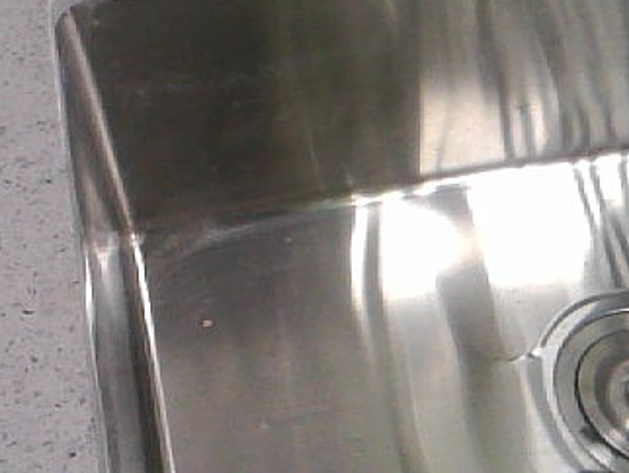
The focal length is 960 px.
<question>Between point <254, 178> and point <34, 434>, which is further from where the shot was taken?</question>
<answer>Point <254, 178></answer>
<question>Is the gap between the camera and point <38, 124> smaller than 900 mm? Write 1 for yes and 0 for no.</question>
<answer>1</answer>
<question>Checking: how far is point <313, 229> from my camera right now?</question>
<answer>589 mm</answer>
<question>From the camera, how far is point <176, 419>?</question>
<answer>513 mm</answer>
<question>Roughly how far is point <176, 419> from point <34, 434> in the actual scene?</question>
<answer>201 mm</answer>
